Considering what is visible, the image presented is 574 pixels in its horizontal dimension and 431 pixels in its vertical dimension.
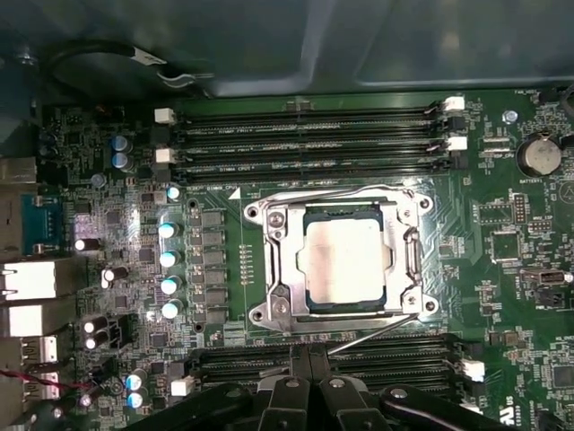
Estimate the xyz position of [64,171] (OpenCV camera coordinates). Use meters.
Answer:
(-0.120, -0.026, 0.190)

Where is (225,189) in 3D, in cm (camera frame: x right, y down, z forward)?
(-3.3, -1.7, 19.4)

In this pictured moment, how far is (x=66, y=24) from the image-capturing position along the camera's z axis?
0.125 meters

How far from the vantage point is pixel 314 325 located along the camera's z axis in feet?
0.630

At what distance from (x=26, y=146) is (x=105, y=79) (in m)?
0.059

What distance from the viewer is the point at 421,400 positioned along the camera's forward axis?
10.0 centimetres

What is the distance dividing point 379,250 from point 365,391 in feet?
0.301

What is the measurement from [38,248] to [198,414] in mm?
145

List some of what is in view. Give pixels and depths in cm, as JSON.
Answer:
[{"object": "dark metal-framed socket", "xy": [280, 270], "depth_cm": 18.9}, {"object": "cpu", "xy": [349, 254], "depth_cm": 18.7}, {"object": "green motherboard", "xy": [502, 270], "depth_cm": 19.8}]

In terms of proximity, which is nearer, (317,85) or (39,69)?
(39,69)

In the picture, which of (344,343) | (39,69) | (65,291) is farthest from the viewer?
(344,343)

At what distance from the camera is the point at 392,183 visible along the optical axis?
0.195 meters

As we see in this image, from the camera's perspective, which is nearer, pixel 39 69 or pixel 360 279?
pixel 39 69

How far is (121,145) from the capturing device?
0.184 meters

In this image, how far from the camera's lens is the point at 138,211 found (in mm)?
192

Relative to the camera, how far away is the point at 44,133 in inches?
7.32

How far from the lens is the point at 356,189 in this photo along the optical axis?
0.193 metres

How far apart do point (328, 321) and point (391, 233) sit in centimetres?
5.8
